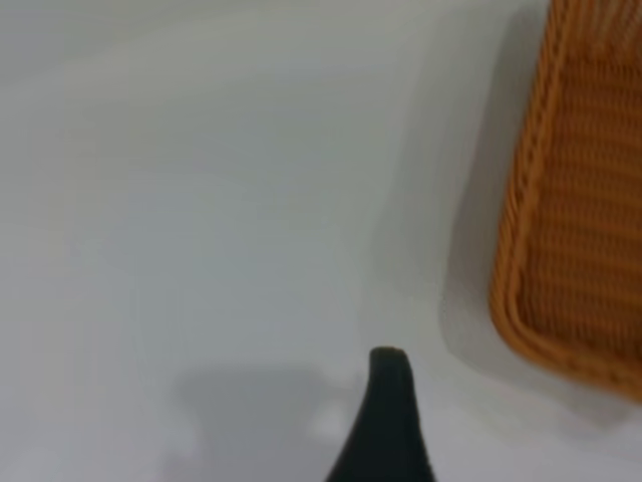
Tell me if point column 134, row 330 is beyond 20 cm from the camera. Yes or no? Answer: yes
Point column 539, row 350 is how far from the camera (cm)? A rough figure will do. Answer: 35 cm
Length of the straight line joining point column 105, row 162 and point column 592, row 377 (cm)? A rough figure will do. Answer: 36 cm
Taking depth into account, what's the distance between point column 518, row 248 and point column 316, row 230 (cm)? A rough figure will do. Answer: 15 cm
